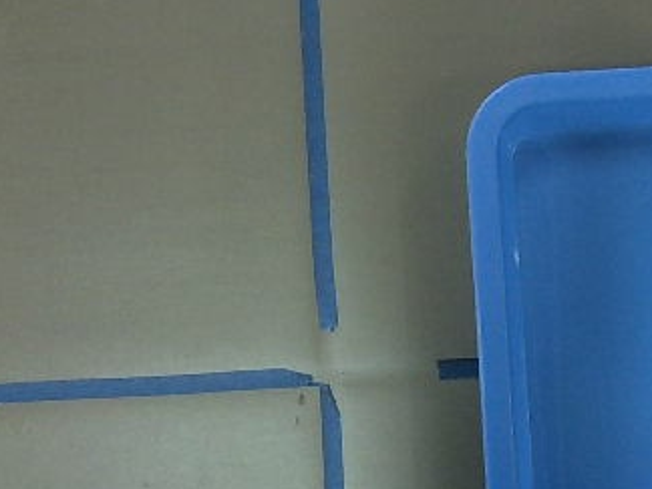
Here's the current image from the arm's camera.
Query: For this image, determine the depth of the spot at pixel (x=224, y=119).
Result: About 49 centimetres.
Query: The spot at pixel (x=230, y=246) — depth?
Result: About 49 centimetres.
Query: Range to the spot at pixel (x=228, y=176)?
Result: About 49 centimetres.
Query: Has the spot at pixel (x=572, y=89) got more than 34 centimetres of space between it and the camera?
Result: Yes.
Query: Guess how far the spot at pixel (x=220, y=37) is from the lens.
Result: About 49 centimetres.
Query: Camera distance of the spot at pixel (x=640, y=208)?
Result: About 46 centimetres.
